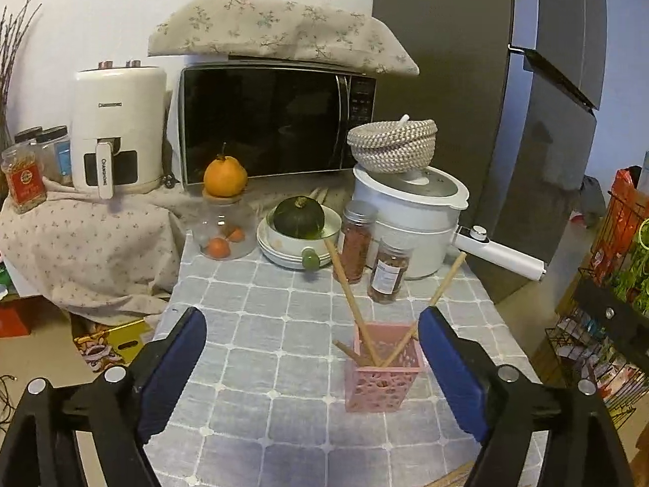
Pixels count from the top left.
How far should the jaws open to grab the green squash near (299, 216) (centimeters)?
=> approx. 10.1cm
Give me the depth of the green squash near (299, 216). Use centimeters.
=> approx. 58.1cm
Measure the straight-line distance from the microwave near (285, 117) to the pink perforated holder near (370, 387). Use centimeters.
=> approx. 54.1cm
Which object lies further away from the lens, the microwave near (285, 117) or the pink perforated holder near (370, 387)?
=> the microwave
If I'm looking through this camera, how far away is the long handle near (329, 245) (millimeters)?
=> approx. 356mm
